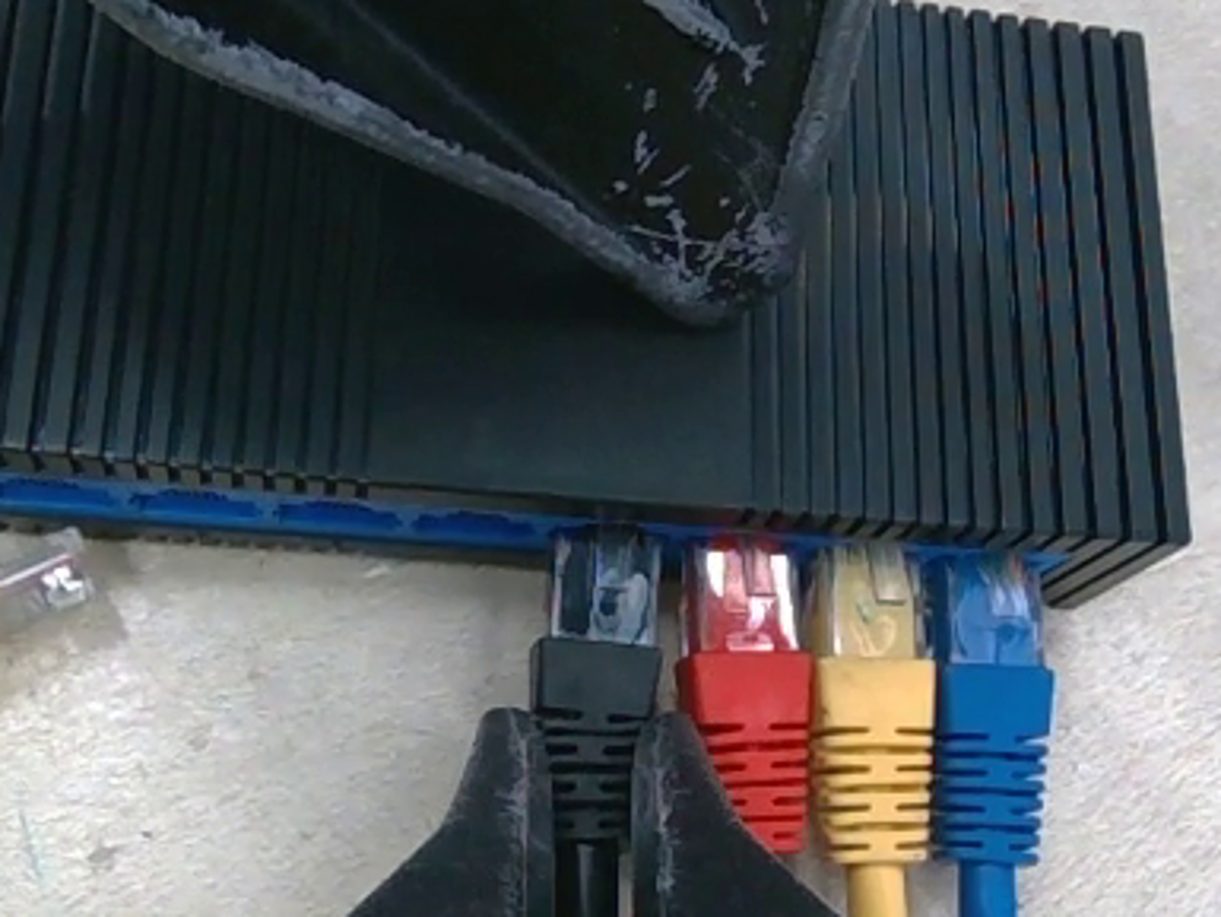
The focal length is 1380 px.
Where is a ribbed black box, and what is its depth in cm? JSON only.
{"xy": [188, 328], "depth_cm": 13.5}
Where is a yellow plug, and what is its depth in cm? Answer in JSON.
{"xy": [870, 683], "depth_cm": 14.9}
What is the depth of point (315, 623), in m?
0.16
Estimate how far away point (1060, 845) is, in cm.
16.7
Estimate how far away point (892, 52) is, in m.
0.16
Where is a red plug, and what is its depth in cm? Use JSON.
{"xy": [740, 671], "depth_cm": 14.6}
